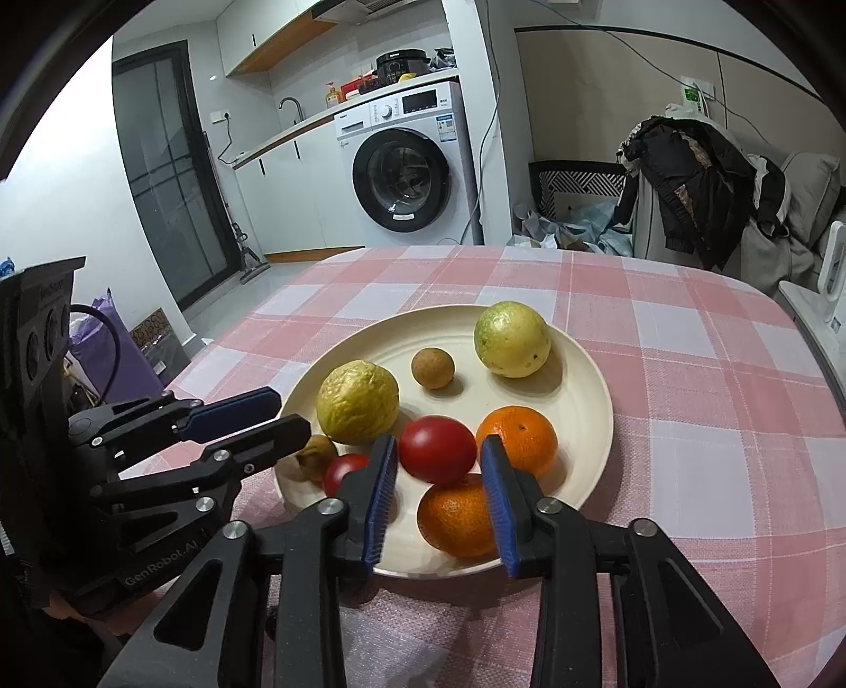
Query: Suppose the robot wants the cream plate located at x=568, y=390 dead centre in its view. Should it rotate the camera left or right?
Result: right
Query: Would the NumPy slice img[:, img.shape[1] // 2:] include the part of the cream plate located at x=568, y=390?
Result: yes
